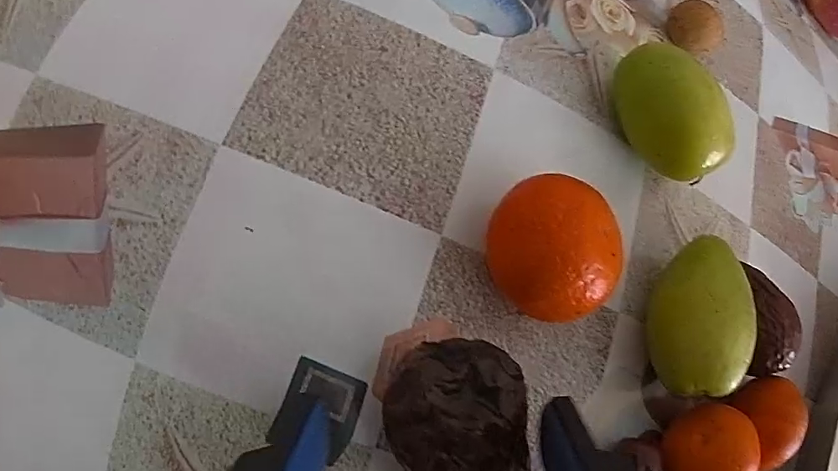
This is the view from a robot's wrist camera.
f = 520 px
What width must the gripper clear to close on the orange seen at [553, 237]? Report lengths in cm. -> 3.5
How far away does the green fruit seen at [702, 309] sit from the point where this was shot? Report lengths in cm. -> 13.5
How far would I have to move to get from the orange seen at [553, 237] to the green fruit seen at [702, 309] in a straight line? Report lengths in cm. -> 5.6
